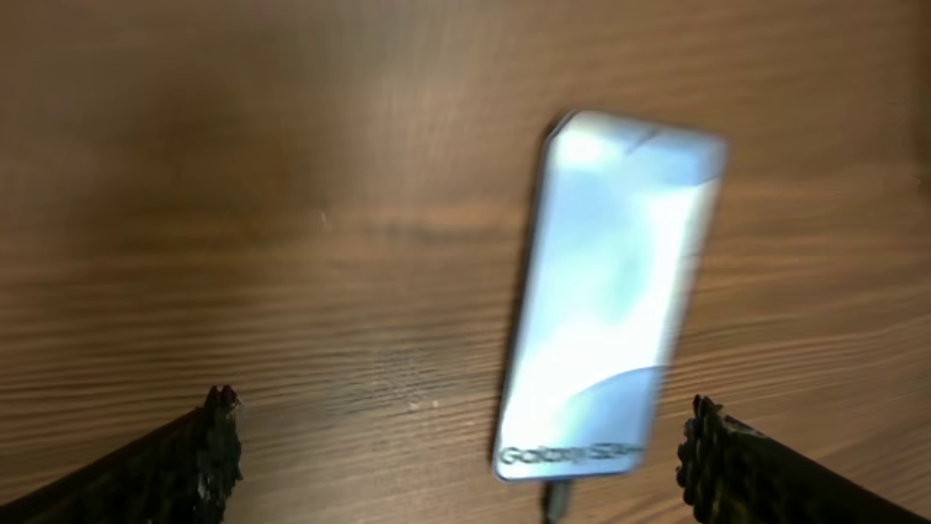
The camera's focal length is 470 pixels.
**Report the horizontal and vertical correction that brings the gripper in line with the phone near (632, 169).**
right 0.07 m, then up 0.02 m

**How much farther forward along the gripper's pointing direction is the phone near (632, 169) than the fingertips?**
~0.12 m

